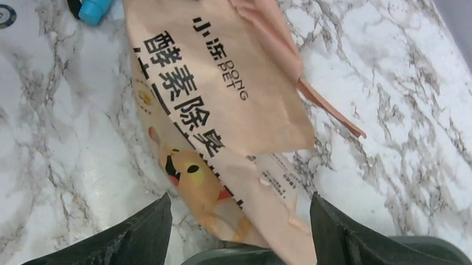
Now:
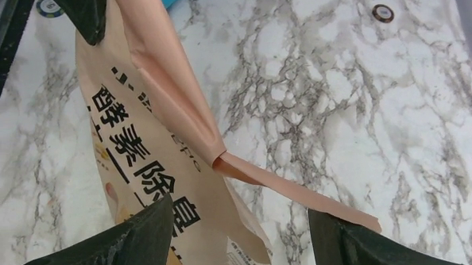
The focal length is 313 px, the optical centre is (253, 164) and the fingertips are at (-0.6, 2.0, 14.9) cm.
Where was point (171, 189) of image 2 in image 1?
[203, 122]
